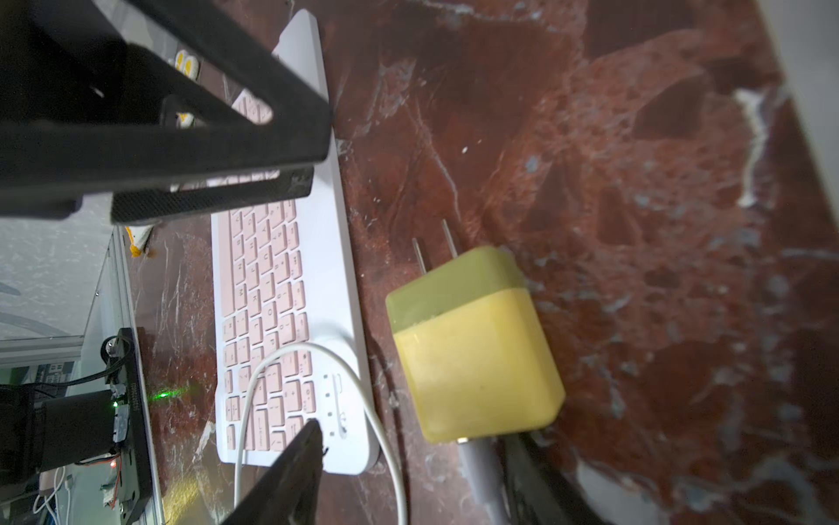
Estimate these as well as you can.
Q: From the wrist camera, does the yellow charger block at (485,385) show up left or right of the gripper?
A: right
